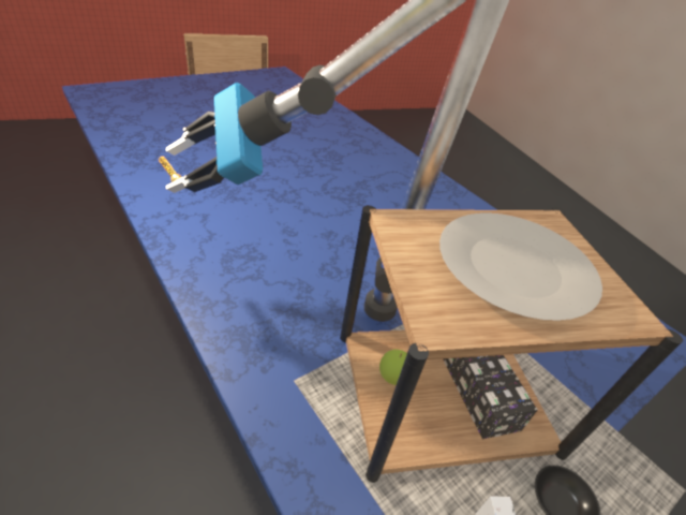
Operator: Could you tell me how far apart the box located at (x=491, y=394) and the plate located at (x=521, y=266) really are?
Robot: about 229 millimeters
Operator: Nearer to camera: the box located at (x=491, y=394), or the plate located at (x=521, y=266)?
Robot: the plate
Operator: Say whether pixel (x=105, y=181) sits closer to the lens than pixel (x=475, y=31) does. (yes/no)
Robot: no
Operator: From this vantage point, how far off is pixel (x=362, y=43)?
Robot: about 564 millimeters
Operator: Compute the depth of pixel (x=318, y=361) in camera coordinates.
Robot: about 788 millimeters
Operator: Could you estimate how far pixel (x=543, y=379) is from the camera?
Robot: about 815 millimeters
